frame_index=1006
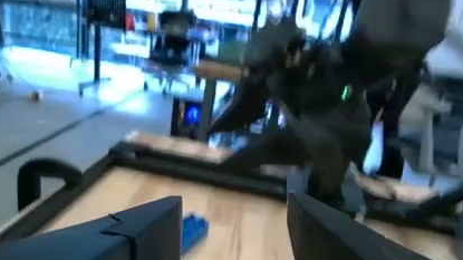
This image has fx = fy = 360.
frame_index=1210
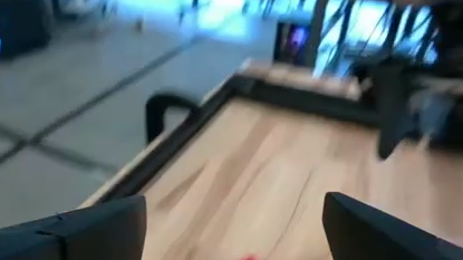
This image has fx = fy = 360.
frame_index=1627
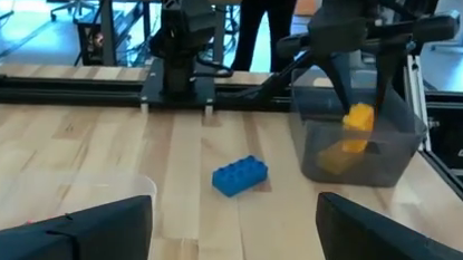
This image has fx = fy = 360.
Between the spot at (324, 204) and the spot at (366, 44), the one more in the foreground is the spot at (324, 204).
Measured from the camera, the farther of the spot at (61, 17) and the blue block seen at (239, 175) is the spot at (61, 17).
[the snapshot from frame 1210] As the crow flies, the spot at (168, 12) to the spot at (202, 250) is 420 centimeters.
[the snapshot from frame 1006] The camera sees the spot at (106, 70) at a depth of 453 centimeters.
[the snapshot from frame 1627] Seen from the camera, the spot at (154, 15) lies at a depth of 305 centimeters.
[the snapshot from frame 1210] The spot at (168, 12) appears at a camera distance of 422 centimeters.
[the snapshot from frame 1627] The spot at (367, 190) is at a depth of 46 centimeters.
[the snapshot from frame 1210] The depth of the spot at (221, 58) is 313 centimeters.
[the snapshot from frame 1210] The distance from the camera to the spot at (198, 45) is 339 centimeters.
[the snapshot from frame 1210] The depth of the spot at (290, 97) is 64 centimeters.
